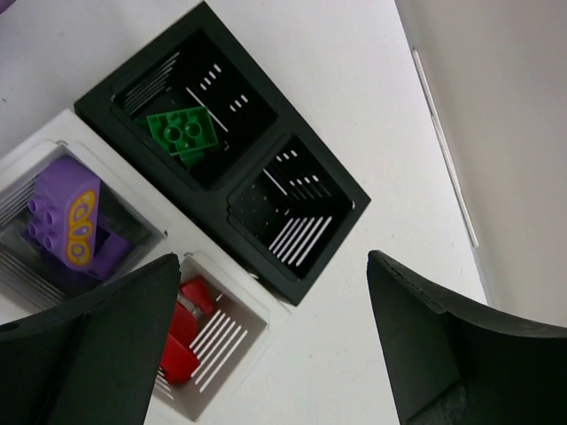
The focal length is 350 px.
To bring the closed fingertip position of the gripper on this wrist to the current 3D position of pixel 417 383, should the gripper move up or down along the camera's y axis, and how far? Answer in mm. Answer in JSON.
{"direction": "down", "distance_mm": 26}

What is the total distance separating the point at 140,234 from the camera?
244 mm

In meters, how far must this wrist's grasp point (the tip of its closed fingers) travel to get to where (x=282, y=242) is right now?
0.173

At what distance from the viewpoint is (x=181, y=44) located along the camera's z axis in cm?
21.9

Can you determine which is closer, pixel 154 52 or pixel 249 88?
pixel 154 52

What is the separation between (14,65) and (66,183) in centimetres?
17.0

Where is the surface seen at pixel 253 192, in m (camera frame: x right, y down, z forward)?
(-0.031, -0.022, 0.349)

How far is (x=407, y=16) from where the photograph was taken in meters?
0.505

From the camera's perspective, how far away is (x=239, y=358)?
232 millimetres

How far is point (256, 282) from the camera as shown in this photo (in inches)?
9.31

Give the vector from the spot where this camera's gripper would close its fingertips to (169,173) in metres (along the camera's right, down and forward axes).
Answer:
(-0.064, -0.044, 0.062)

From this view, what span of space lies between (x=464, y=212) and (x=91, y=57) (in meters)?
0.543

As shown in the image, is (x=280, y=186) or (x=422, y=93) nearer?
(x=280, y=186)

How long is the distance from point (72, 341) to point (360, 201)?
0.235 meters

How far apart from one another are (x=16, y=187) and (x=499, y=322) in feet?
0.721

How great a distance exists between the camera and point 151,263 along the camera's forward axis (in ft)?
0.417

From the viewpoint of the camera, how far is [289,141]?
0.260 meters

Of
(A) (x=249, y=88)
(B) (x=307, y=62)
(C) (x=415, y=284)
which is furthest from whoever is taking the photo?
(B) (x=307, y=62)

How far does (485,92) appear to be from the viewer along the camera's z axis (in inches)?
18.75

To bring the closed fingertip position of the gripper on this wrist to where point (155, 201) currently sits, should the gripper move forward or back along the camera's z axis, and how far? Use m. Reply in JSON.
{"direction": "forward", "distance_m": 0.057}

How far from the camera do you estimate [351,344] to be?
43.6 centimetres

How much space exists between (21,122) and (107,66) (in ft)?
0.281

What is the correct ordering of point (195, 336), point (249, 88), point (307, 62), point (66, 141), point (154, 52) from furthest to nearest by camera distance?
point (307, 62) → point (195, 336) → point (249, 88) → point (154, 52) → point (66, 141)

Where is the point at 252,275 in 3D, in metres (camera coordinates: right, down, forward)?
(-0.023, 0.042, 0.243)

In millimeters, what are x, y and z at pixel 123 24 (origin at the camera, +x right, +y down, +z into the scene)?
(-149, -176, 319)

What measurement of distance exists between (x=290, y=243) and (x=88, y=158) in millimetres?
173

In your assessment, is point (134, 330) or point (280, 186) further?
point (280, 186)
